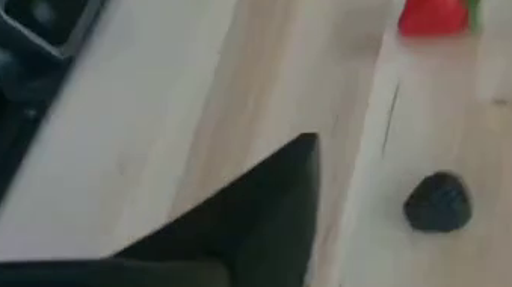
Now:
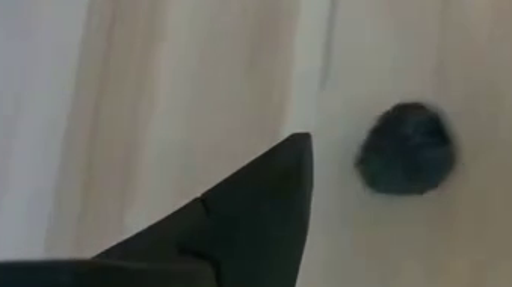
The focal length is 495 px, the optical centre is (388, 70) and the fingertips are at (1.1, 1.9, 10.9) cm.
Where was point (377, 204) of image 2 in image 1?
[416, 237]
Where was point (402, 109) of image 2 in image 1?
[438, 175]
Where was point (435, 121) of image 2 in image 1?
[459, 186]
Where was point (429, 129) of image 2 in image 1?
[457, 189]
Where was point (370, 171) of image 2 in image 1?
[413, 214]
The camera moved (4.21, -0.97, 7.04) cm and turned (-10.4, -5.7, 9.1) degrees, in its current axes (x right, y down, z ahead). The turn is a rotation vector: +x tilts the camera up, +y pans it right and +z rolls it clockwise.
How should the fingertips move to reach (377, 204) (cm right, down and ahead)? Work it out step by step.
In image 1: (416, 237)
Lens distortion: small
Corrected for the turn = (416, 237) rotated by (10.4, 5.7, -9.1) degrees = (482, 133)
Parallax in x = 482 - 377 = 105 px
Pixels from centre = 482 - 388 = 94 px
Depth = (focal length × move right - pixels from centre × move ahead) / parallax = (495 × 4.21 - 94 × 7.04) / 105 = (2083.95 - 661.76) / 105 = 1422.19 / 105 = 13.5 cm
Right of the camera = (x - centre x) × depth / focal length = (377 - 388) × 13.5 / 495 = -0.3 cm
Down from the camera = (y - centre y) × depth / focal length = (204 - 70) × 13.5 / 495 = 3.7 cm
From the fingertips = (right, down, depth) - fingertips = (-0.3, 3.7, 13.5) - (1.1, 1.9, 10.9) = (-1.4, 1.8, 2.6) cm
Would closing now pinch that exact spot? no
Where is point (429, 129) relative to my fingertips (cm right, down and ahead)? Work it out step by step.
In image 1: (457, 189)
Lens distortion: small
Corrected for the turn = (457, 189) rotated by (10.4, 5.7, -9.1) degrees = (517, 83)
Parallax in x = 517 - 429 = 88 px
Pixels from centre = 517 - 388 = 129 px
Depth = (focal length × move right - pixels from centre × move ahead) / parallax = (495 × 4.21 - 129 × 7.04) / 88 = (2083.95 - 908.16) / 88 = 1175.79 / 88 = 13.4 cm
Right of the camera = (x - centre x) × depth / focal length = (429 - 388) × 13.4 / 495 = 1.1 cm
Down from the camera = (y - centre y) × depth / focal length = (129 - 70) × 13.4 / 495 = 1.6 cm
From the fingertips = (right, down, depth) - fingertips = (1.1, 1.6, 13.4) - (1.1, 1.9, 10.9) = (0.0, -0.3, 2.5) cm
Would closing now pinch that exact spot? no
